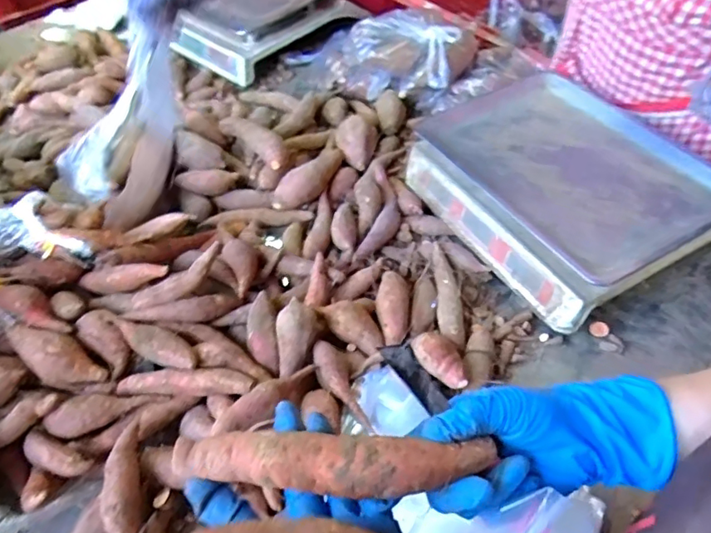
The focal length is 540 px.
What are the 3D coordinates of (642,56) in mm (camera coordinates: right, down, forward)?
(362, -265, 689)

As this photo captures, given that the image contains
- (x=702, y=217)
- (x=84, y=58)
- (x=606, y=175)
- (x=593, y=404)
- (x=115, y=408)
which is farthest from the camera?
(x=84, y=58)

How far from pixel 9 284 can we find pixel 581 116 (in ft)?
2.431

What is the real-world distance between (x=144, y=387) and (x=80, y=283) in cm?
17.8

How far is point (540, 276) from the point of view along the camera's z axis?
0.606 meters

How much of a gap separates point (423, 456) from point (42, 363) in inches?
16.47

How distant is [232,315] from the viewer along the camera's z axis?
623mm

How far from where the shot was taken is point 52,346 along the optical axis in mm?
545

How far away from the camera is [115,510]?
470mm

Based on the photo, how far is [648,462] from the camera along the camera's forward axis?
331mm

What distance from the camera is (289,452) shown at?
11.96 inches

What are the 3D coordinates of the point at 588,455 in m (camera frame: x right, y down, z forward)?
(0.143, 0.116, 0.334)

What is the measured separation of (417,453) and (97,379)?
1.277ft

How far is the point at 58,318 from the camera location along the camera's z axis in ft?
1.902

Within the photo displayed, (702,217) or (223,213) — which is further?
(223,213)

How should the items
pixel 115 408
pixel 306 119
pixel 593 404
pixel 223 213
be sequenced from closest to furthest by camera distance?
pixel 593 404 < pixel 115 408 < pixel 223 213 < pixel 306 119

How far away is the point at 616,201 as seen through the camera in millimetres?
632

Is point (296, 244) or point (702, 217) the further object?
point (296, 244)

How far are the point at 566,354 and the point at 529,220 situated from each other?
15.7 centimetres

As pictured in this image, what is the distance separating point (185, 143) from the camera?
78.9 centimetres

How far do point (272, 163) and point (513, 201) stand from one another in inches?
13.09

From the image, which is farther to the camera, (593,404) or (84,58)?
(84,58)

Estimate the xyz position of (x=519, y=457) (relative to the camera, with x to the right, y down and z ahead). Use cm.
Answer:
(9.8, 11.3, 32.4)
